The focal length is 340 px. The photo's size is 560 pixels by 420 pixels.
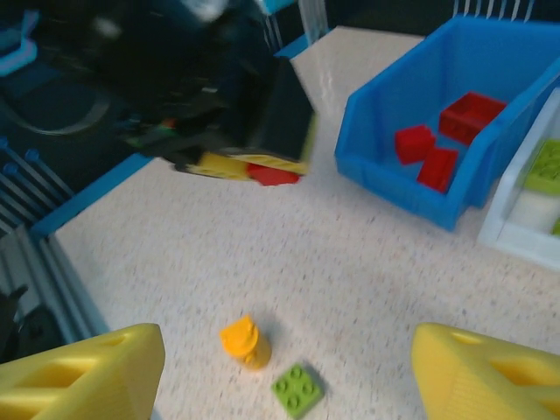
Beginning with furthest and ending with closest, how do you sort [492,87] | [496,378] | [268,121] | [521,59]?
[492,87] → [521,59] → [268,121] → [496,378]

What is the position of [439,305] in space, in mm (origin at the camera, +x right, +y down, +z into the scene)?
(146, 85, 315)

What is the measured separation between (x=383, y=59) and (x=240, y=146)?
559 mm

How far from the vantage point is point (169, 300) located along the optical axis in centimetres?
39.8

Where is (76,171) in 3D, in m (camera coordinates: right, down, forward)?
(-0.361, -0.075, 0.599)

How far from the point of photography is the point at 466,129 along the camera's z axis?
41.8 cm

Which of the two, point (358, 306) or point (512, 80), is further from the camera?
point (512, 80)

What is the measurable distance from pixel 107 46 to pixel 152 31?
1.9cm

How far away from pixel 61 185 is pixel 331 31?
2.076 feet

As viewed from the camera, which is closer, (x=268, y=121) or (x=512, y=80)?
(x=268, y=121)

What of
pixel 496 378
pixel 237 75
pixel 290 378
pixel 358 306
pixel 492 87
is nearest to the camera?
pixel 496 378

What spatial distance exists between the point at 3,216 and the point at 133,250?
0.272m

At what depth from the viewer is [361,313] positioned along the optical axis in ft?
1.082

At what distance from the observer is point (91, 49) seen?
133 millimetres

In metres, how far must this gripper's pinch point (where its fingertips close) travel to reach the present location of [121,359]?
0.041

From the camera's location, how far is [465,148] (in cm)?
42.5

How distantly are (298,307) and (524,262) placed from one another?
0.721 feet

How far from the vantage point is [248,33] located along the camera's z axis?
0.488ft

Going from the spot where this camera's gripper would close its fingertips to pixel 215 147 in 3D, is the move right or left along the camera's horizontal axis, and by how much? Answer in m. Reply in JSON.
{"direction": "left", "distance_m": 0.033}

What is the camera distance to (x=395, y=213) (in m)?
0.395

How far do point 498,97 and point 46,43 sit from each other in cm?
48.9

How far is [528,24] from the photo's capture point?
37.6cm

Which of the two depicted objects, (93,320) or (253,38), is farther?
(93,320)

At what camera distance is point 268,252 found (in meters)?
0.406

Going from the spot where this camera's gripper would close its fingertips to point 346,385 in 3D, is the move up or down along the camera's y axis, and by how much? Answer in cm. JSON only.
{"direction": "down", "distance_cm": 11.3}

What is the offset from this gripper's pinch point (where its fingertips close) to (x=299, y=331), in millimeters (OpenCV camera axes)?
(17, 80, 241)

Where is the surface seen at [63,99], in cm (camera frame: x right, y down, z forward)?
(-34.7, -18.2, 54.0)
